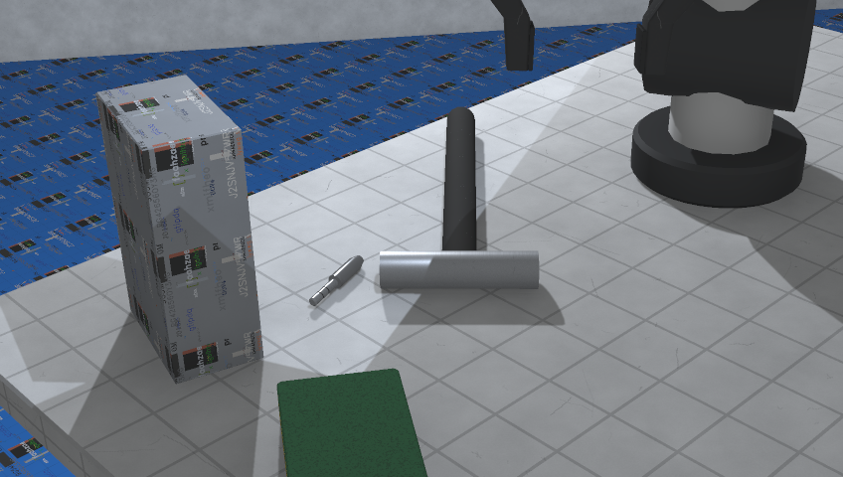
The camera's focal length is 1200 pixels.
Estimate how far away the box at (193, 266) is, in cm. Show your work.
Actual span ≈ 18.7 cm
Edges: (163, 79), (210, 372)
Span in pixels = √((210 - 163)² + (372 - 79)²) = 297 px
Depth = focal length × actual span / span in pixels = 1200 × 18.7 / 297 = 75.6 cm
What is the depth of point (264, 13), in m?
3.768
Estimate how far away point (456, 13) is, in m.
3.855
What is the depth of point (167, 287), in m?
0.718
